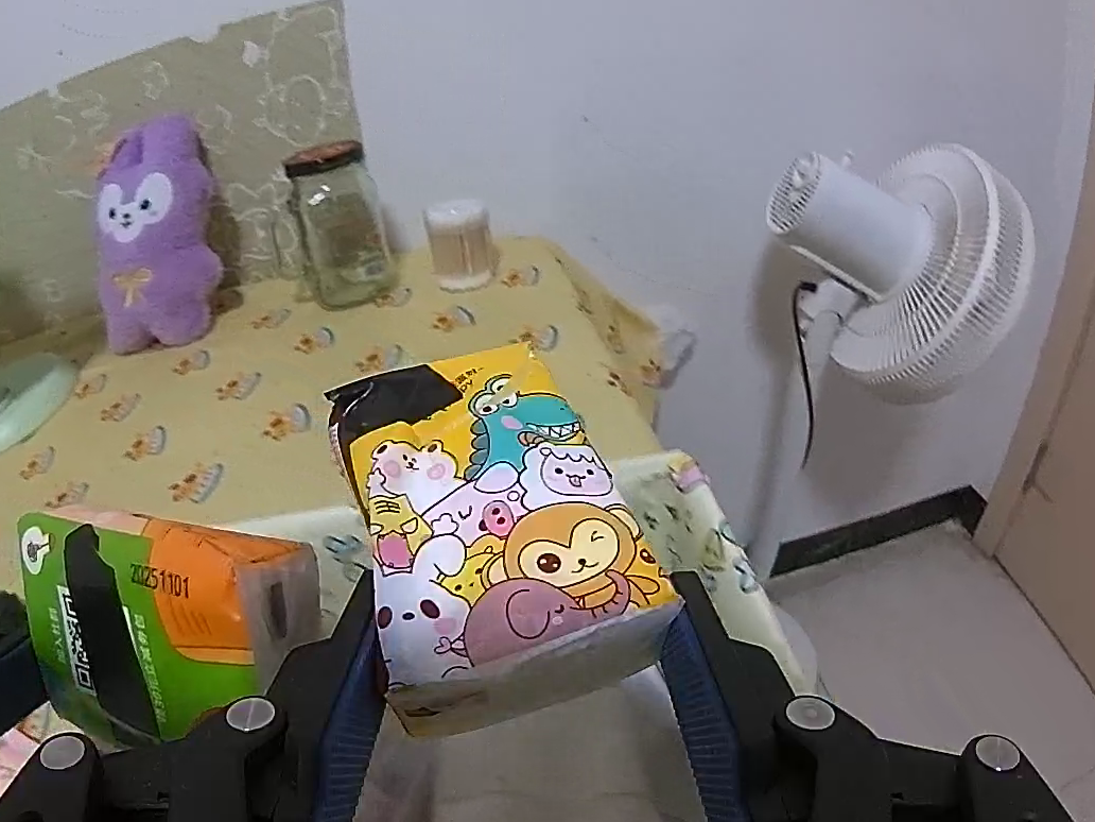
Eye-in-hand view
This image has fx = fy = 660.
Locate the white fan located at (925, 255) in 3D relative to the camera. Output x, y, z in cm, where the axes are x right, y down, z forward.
(38.7, -16.3, 53.7)
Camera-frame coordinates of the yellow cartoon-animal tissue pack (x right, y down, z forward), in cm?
(-0.1, 2.6, 10.2)
